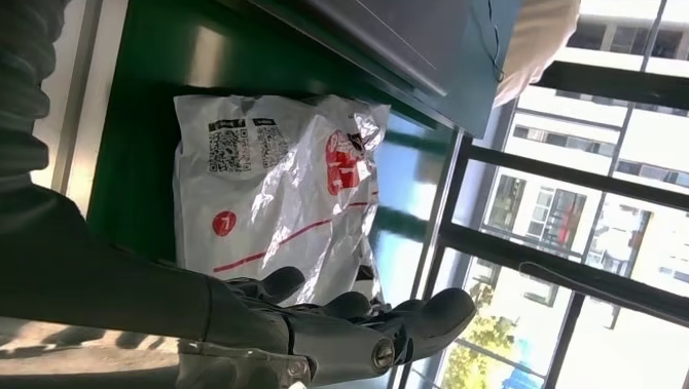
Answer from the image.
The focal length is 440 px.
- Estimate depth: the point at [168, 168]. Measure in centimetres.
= 34.7
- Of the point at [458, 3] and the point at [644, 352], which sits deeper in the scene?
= point at [644, 352]
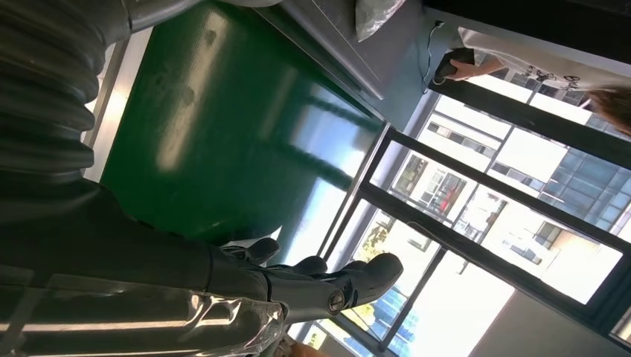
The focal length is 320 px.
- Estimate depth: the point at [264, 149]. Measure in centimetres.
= 51.9
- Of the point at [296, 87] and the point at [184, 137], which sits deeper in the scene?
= point at [296, 87]
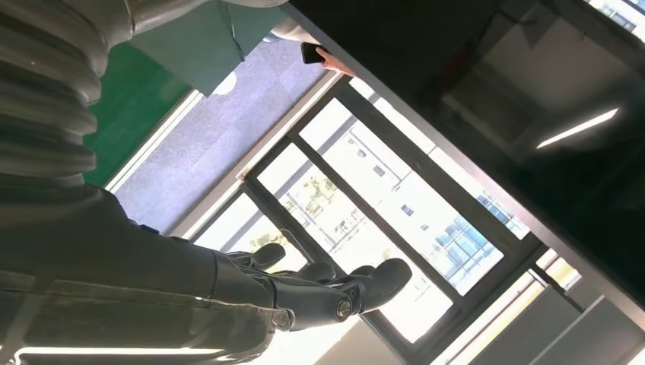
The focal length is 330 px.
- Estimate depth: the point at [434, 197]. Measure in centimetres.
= 293.6
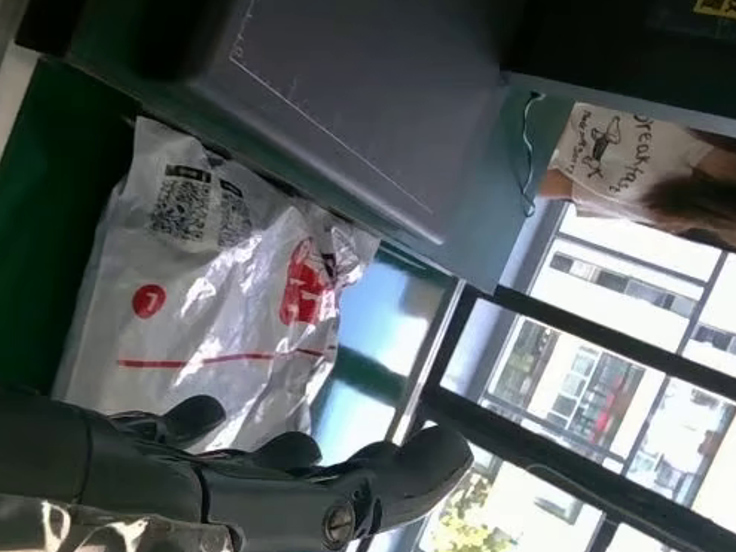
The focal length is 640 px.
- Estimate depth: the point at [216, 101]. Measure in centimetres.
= 28.3
